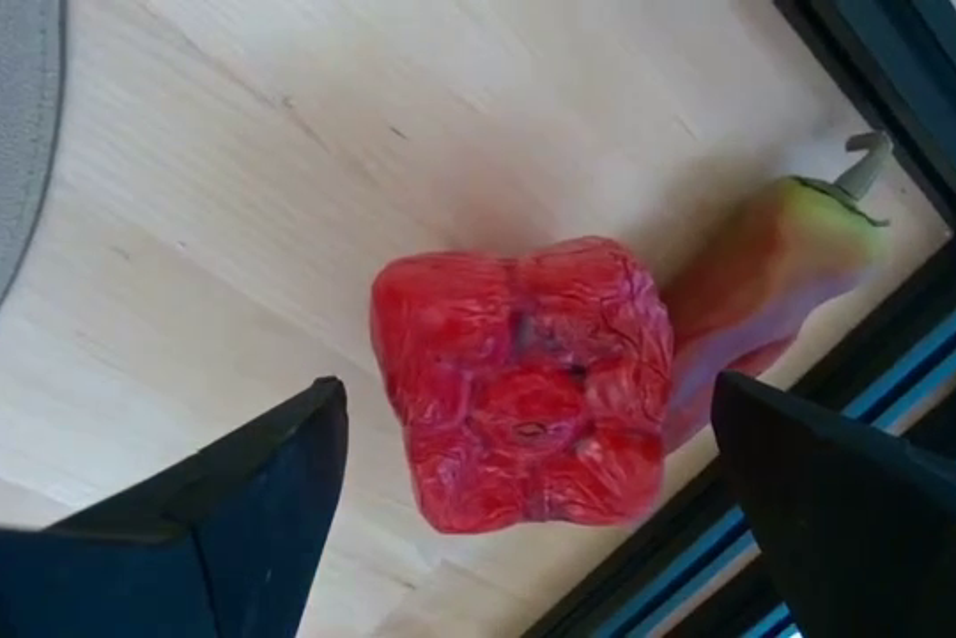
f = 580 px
Edge to edge, the wrinkled red pepper at pixel (523, 342) spans 5.1 cm.
From where the picture was taken, the wrinkled red pepper at pixel (523, 342) is about 10.3 cm away.
